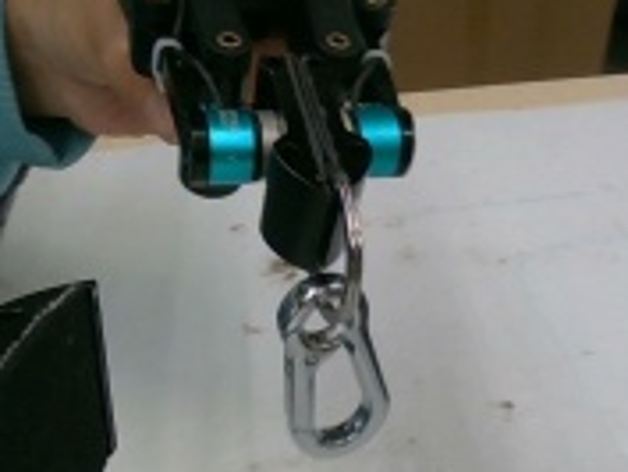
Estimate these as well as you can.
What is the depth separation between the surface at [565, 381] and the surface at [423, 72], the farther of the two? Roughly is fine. It's 69 inches deeper.
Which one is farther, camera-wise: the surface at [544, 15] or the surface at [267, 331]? Farther: the surface at [544, 15]
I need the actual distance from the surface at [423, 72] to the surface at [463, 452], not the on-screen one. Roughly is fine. The distance is about 74 inches.
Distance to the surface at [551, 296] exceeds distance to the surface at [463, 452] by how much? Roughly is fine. The gap is 3 inches.
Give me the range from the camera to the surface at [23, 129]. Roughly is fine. 12 inches.
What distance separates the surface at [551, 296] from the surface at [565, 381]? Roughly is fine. Close to 3 inches.
